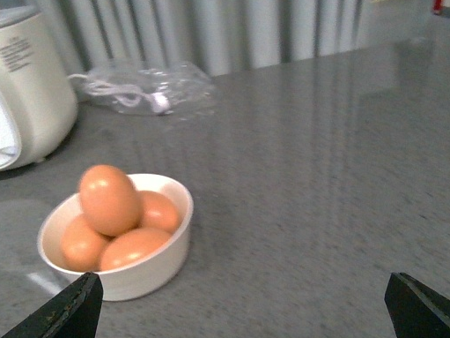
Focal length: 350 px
Prompt: Would you say the egg at column 110, row 199 is wider than 96 mm? Reply YES or NO.
Response: NO

Prompt: Along the viewing direction, how far away is the egg at column 110, row 199? Answer in a sentence.
Response: The camera sees the egg at column 110, row 199 at a depth of 241 mm.

Prompt: Of the two, the white machine and the white bowl, which is closest to the camera? Answer in a sentence.
Response: Between the white machine and the white bowl, the one that comes first in depth is the white bowl.

